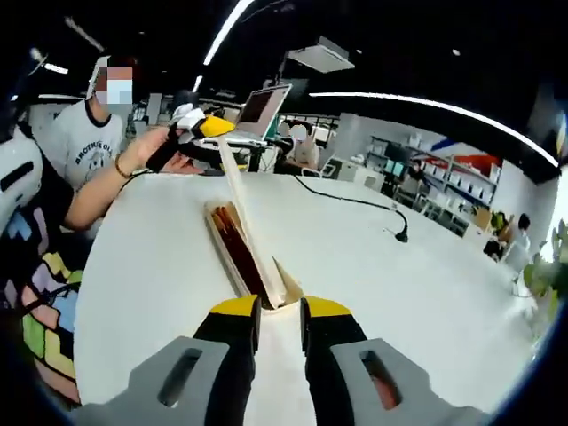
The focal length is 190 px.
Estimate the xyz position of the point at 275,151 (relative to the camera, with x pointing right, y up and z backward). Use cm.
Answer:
(-6.4, 69.5, -204.6)

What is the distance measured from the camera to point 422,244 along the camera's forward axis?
413 millimetres

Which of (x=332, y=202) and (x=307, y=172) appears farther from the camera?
(x=307, y=172)

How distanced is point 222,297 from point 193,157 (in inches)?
9.39

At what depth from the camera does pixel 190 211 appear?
31.5 cm

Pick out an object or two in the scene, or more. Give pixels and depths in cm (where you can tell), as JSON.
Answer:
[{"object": "plug", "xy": [401, 236], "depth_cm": 39.1}, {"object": "white table", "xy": [373, 284], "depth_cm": 23.1}, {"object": "black cable", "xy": [358, 201]}, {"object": "open laptop", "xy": [264, 111], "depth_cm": 65.7}, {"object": "long narrow cutlery case", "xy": [232, 253], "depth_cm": 21.8}]

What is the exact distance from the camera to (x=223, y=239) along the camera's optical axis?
0.241m

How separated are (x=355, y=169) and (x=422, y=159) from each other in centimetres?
239.7

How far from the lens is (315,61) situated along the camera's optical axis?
2533 millimetres

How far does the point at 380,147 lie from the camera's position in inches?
173.70

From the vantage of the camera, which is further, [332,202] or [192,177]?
[332,202]

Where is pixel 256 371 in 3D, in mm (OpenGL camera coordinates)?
(-19, -121, -104)

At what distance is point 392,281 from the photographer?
0.797ft

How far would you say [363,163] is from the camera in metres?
3.940

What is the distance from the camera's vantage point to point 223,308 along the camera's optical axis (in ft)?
0.287

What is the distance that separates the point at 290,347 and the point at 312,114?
19.836 ft

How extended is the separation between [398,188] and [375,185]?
651 millimetres

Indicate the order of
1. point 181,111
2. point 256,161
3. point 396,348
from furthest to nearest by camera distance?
point 256,161
point 181,111
point 396,348
